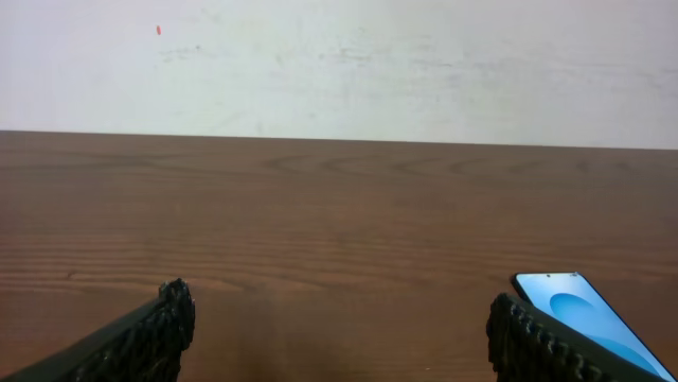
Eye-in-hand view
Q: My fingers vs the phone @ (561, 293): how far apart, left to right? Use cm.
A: right by 20.9 centimetres
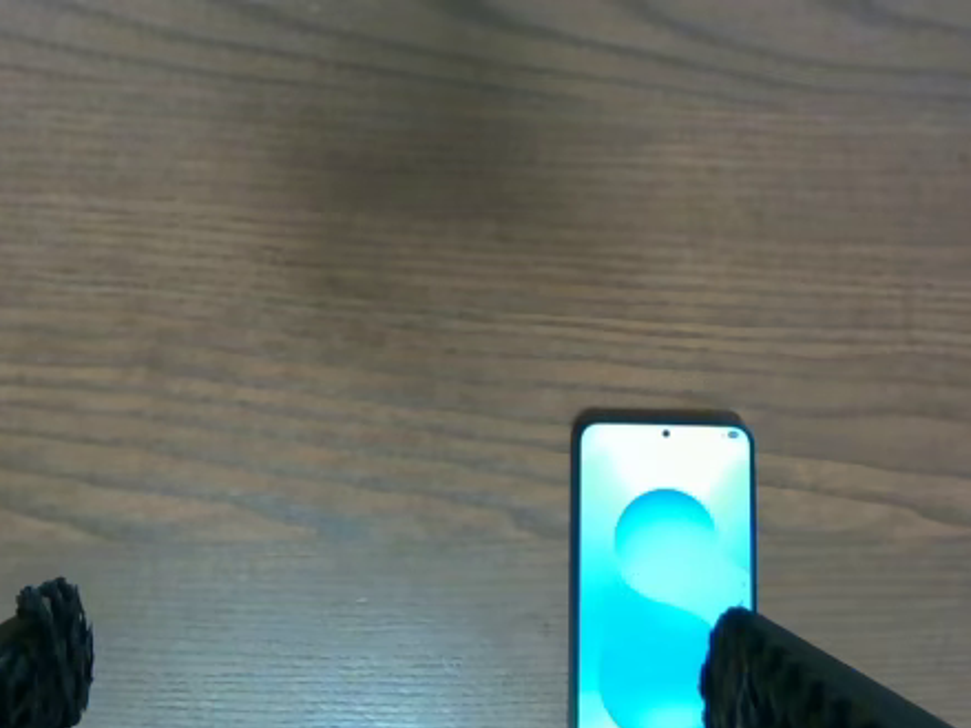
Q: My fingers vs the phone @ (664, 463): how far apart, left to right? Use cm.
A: right by 10.9 centimetres
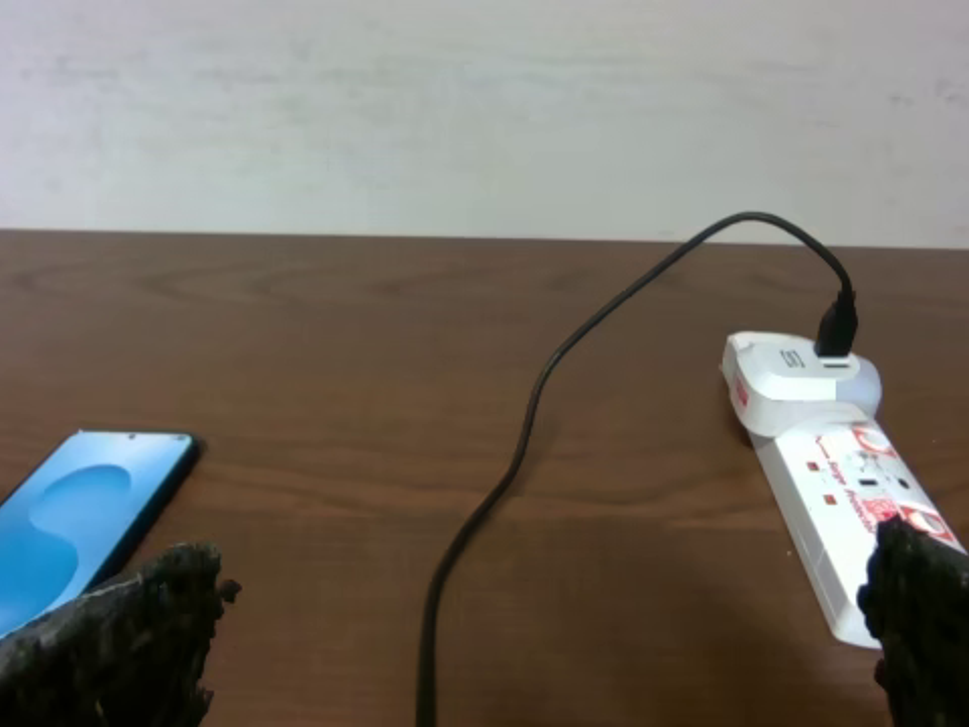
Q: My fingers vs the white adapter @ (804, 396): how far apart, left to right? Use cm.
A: right by 13.8 centimetres
